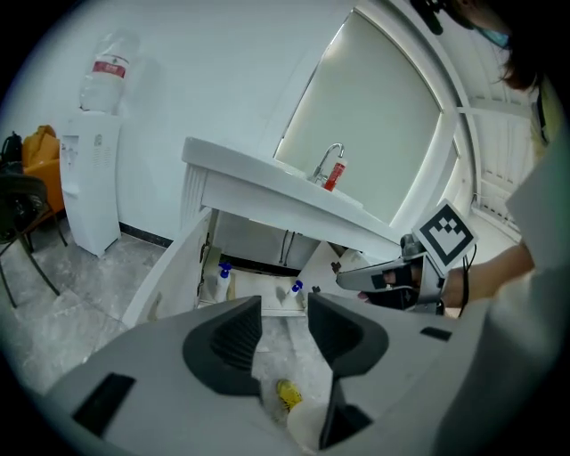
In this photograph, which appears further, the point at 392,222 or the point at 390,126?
the point at 392,222

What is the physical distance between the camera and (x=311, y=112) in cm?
72.1

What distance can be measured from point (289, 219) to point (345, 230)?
0.197 m

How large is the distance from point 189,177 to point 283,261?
0.808 m

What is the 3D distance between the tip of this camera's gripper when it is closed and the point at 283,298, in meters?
0.662

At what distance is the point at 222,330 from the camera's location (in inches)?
2.43

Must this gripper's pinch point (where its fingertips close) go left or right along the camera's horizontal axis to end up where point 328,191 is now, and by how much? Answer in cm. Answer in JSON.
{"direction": "right", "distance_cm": 9.9}

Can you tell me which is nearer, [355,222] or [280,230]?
[355,222]

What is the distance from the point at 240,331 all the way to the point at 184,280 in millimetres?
232

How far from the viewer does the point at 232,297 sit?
54.7cm

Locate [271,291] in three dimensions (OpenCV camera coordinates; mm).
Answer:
(-73, 344, 690)

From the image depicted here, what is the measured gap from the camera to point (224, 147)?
8.52 inches

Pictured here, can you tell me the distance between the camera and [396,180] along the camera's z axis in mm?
1046

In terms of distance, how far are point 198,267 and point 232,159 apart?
0.986 feet

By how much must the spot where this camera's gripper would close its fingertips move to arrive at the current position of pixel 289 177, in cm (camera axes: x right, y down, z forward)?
(0.1, -16.1, 16.5)

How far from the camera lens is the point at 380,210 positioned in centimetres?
117.3

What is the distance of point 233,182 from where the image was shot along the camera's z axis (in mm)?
278

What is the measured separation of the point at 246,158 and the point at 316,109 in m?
0.867

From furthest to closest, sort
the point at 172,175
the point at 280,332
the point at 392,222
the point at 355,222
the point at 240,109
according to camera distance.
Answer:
1. the point at 392,222
2. the point at 280,332
3. the point at 172,175
4. the point at 240,109
5. the point at 355,222

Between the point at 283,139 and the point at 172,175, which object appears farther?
the point at 283,139

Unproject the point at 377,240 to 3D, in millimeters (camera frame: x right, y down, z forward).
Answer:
(375, 51, 483)

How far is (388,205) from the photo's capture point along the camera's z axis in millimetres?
1165

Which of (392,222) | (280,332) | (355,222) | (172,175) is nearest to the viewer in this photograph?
(355,222)

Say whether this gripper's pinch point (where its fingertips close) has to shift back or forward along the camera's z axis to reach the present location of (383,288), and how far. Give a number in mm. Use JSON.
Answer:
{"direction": "forward", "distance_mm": 30}

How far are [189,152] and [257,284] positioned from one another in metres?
0.665

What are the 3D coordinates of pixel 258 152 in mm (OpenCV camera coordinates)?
(-141, -412, 667)

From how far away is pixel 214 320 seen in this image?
6.4 cm
